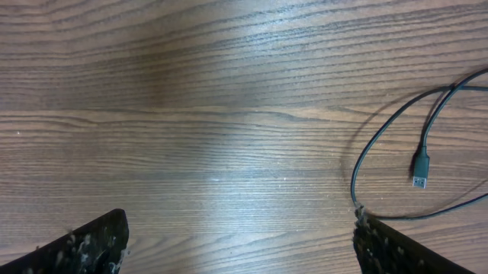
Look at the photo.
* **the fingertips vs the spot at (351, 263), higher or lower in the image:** higher
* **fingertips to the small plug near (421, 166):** 27.2 centimeters
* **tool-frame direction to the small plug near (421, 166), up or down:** down
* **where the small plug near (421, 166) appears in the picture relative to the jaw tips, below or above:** above
